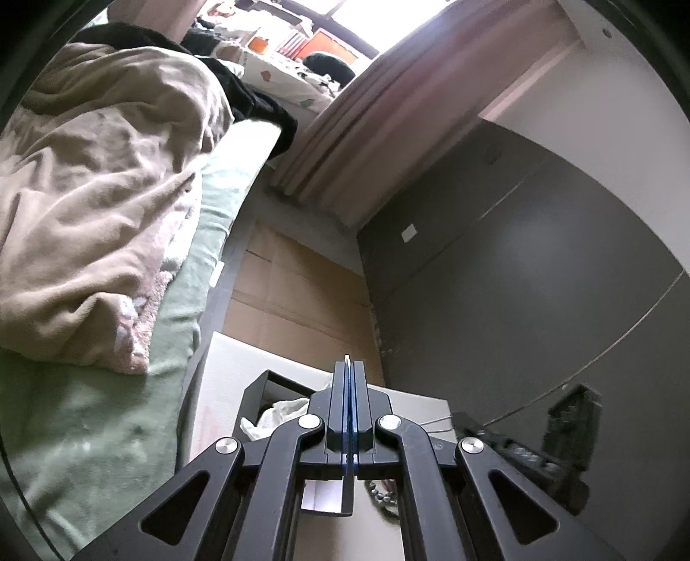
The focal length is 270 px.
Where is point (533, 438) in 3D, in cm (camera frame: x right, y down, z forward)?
(51.6, 38.6, 52.6)

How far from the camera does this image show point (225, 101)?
1.260 ft

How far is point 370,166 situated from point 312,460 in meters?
1.535

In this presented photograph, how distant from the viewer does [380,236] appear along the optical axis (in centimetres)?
152.9

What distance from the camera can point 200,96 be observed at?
297 millimetres

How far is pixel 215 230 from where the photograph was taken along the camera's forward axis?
36.5 centimetres

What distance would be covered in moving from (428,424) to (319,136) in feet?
4.396

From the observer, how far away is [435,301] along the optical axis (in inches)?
40.50

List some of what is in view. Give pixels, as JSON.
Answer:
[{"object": "white tabletop", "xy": [276, 366]}, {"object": "beige blanket", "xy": [99, 215]}, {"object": "thin white card-like sheet", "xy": [348, 361]}, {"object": "pale green bedsheet", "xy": [107, 431]}, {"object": "open black box", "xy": [268, 396]}]

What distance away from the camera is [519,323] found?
2.334 ft

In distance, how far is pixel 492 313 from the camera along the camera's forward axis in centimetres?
80.4

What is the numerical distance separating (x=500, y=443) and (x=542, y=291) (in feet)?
2.347

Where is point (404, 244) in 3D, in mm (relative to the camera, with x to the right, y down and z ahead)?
(294, -279, 1326)

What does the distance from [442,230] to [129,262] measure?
1186 mm

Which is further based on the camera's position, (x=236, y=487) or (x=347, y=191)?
(x=347, y=191)

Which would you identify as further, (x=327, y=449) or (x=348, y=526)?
(x=348, y=526)

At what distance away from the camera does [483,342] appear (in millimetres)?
792

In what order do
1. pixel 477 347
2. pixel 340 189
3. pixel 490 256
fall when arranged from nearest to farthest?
pixel 477 347 < pixel 490 256 < pixel 340 189
